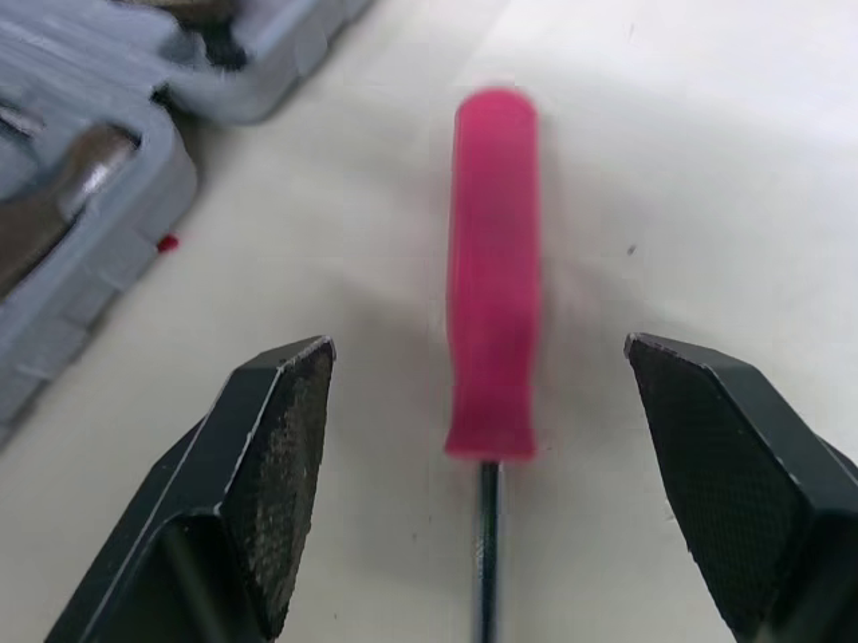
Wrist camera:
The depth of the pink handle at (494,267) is 4.2 in.
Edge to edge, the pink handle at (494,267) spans 0.7 in.
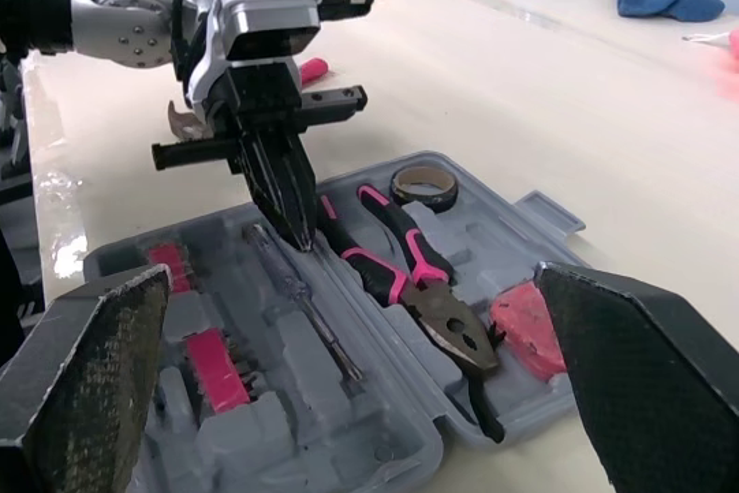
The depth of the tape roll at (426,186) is 13.7 in.
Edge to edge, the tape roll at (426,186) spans 1.6 in.
